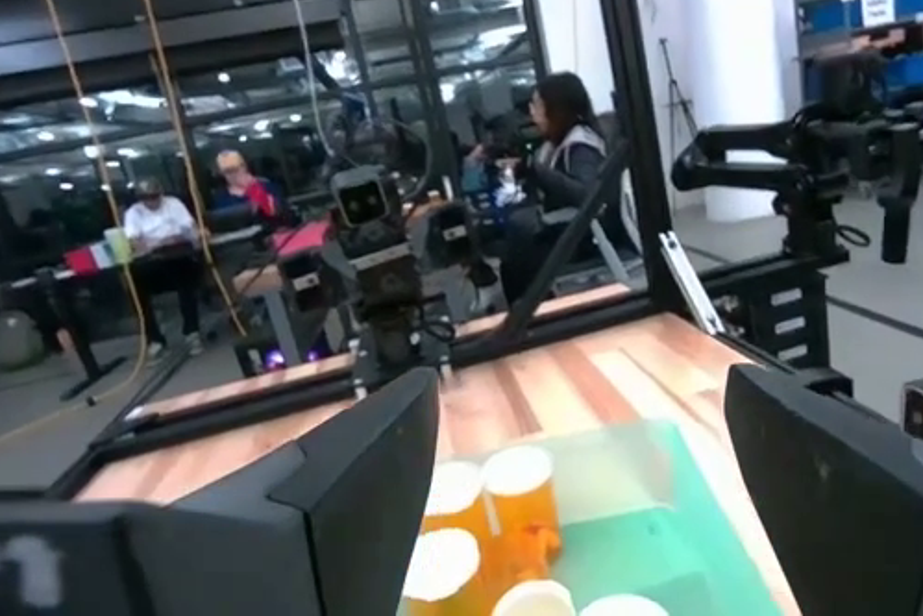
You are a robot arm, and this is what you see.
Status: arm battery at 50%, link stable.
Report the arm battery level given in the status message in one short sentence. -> The arm battery is at 50%.
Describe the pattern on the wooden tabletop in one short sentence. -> The tabletop has stripes of lighter and darker wood running along it.
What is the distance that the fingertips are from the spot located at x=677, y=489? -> 13.6 inches
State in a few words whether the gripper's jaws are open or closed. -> Open, with nothing between the tips
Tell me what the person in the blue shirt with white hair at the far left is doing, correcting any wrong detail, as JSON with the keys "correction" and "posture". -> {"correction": "The person at the far left wears a white shirt and a dark cap, with no white hair visible", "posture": "sitting"}
